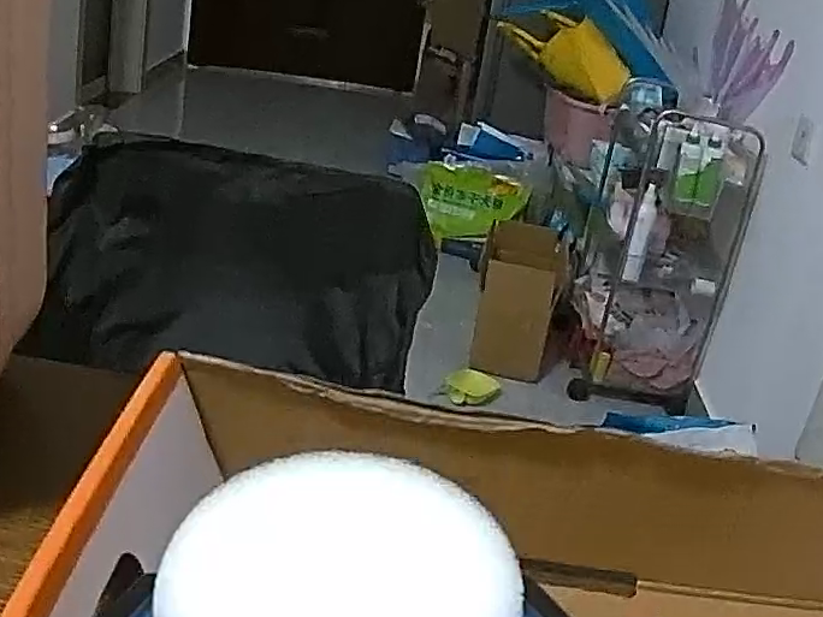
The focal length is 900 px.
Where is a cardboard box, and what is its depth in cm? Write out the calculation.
Location: (521, 274)
Opposite edges: (480, 294), (552, 306)
Apparent size = sqrt((552 - 480)^2 + (306 - 294)^2) = 73 px
True size ≈ 16.3 cm
Depth = focal length * true size / apparent size = 900 * 16.3 / 73 = 201.0 cm
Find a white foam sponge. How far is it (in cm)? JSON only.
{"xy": [341, 600], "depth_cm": 12.3}
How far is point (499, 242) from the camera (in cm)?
210.7
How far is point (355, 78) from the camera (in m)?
4.47
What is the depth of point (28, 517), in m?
0.34
